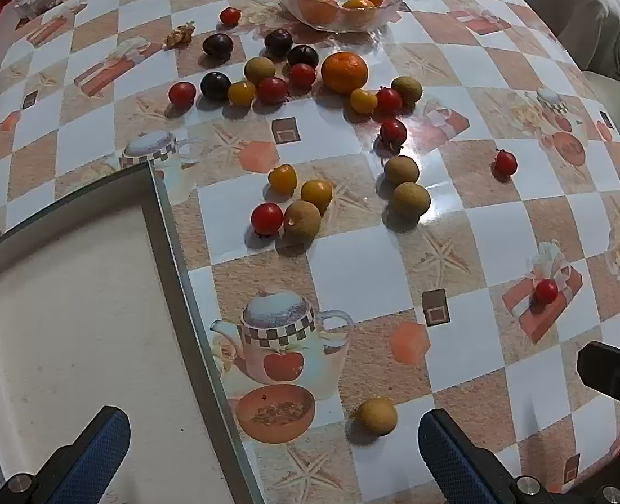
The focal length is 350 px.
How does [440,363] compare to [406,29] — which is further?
[406,29]

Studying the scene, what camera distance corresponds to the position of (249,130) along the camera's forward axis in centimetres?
27.1

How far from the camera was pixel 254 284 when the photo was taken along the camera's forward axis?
23.6cm

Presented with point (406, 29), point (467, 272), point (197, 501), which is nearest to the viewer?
point (197, 501)

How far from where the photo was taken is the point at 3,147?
265 millimetres

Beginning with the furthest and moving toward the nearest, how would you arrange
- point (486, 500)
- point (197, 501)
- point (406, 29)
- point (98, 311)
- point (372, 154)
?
point (406, 29) → point (372, 154) → point (98, 311) → point (197, 501) → point (486, 500)

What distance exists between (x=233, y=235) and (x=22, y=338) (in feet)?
0.666

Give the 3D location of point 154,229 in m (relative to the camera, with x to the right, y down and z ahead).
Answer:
(-0.115, -0.020, 0.242)

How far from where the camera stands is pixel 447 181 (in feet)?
0.877

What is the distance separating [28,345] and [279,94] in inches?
11.59

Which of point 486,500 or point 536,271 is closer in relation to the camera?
point 486,500

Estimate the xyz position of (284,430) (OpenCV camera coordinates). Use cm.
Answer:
(-1.6, 11.9, 21.2)

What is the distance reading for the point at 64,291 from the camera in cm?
22.4

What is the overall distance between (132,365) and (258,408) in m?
0.095

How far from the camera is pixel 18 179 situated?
25.5 centimetres

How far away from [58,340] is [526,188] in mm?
418

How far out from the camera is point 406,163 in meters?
0.245

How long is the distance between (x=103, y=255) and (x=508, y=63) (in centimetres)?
46.5

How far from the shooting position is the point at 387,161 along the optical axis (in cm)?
26.9

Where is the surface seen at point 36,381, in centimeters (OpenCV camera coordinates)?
(-21.9, 9.6, 20.1)

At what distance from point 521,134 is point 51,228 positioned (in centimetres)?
43.7

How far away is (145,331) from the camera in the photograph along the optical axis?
219mm
